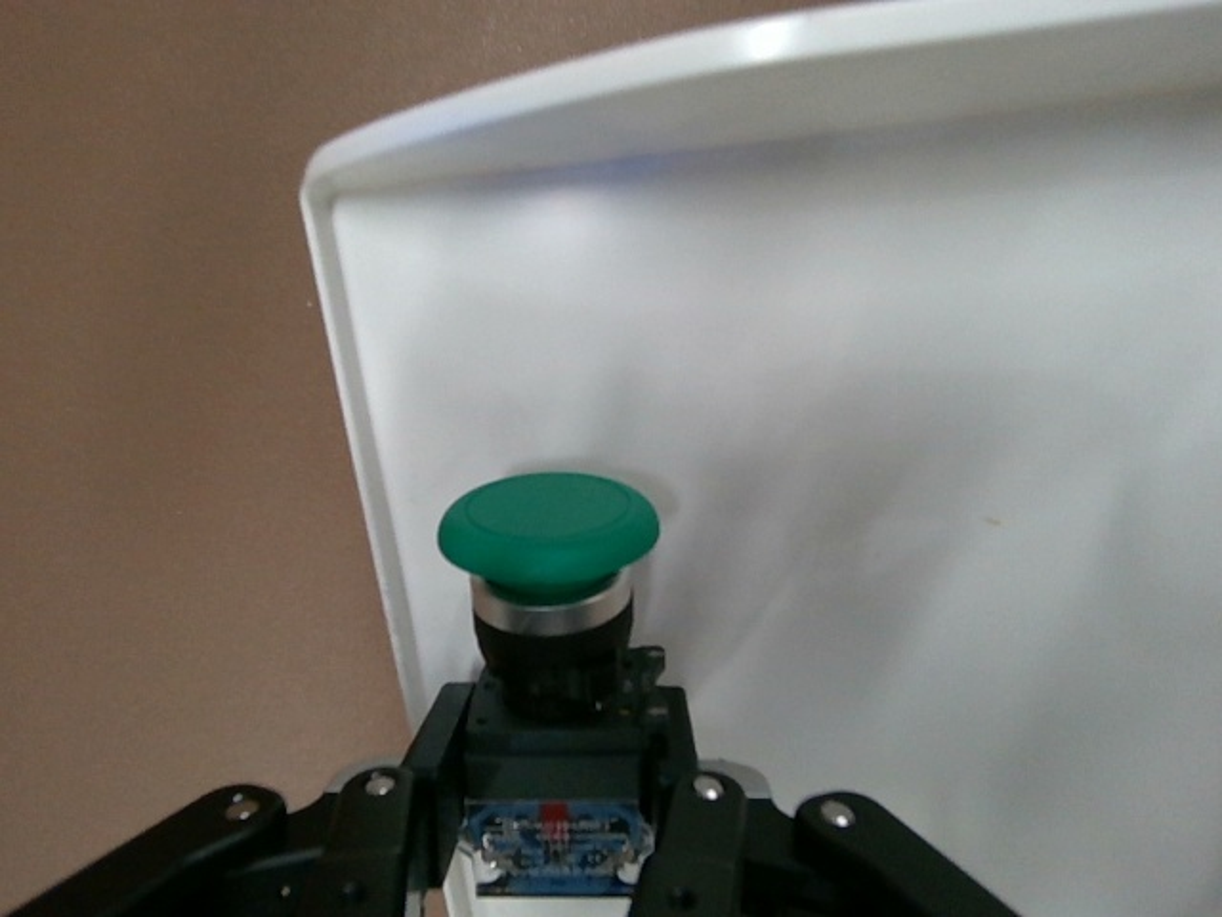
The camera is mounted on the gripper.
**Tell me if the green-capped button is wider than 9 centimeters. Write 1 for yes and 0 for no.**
0

